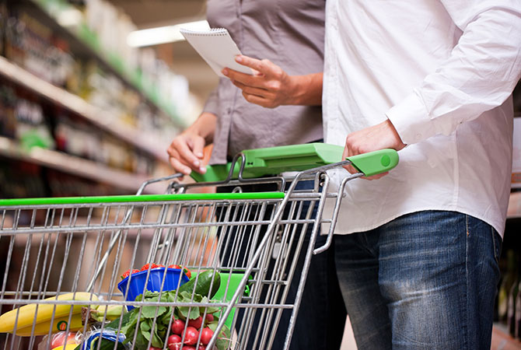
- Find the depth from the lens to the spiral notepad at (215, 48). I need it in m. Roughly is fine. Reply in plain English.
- Its depth is about 1.8m.
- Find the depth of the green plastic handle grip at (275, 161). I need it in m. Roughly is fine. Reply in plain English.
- Its depth is about 1.8m.
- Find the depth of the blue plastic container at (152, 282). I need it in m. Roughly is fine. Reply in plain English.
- Its depth is about 1.6m.
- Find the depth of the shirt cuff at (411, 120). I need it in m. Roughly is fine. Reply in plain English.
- Its depth is about 1.6m.
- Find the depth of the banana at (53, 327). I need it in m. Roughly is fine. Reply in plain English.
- Its depth is about 1.8m.
